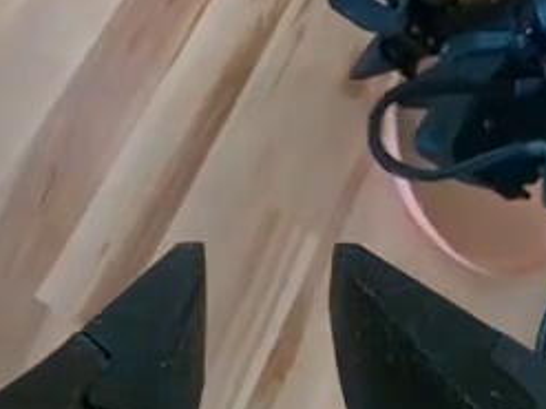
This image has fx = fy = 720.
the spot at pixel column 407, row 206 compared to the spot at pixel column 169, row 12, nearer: The spot at pixel column 169, row 12
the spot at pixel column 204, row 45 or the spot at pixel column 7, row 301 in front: The spot at pixel column 7, row 301
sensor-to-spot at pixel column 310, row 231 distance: 17.4 inches
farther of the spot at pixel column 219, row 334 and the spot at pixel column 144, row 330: The spot at pixel column 219, row 334
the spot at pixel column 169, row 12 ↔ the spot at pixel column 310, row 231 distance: 6.1 inches
